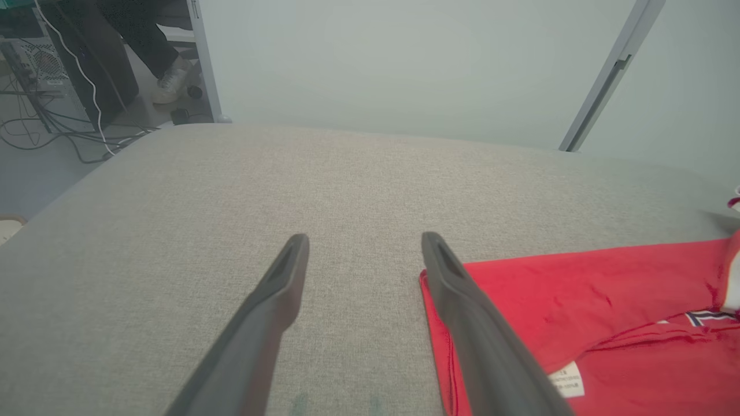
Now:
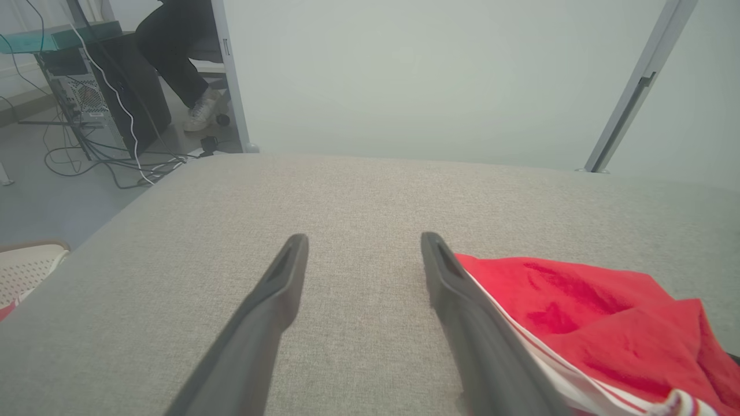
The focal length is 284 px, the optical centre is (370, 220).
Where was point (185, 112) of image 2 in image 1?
[154, 83]
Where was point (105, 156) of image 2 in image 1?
[66, 129]
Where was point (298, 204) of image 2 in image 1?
[270, 175]
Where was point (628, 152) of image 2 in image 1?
[601, 134]
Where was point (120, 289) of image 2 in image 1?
[79, 260]
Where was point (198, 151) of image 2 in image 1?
[167, 124]
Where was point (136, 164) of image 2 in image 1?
[101, 137]
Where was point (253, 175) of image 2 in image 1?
[224, 145]
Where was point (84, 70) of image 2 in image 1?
[39, 33]
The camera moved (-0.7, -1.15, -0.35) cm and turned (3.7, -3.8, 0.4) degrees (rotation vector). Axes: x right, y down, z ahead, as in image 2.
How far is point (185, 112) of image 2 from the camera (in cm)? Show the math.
Match in image 1: (154, 83)
Lens distortion: small
Corrected for the turn = (154, 83) rotated by (-3.7, 3.8, -0.4) degrees = (187, 112)
Disparity in x = 187 − 185 = 2 px, too small to triangulate
Estimated depth ≈ 165.6 cm
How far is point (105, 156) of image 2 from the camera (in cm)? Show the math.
Match in image 1: (66, 129)
Lens distortion: too large to triangulate
Estimated depth ≈ 116.9 cm
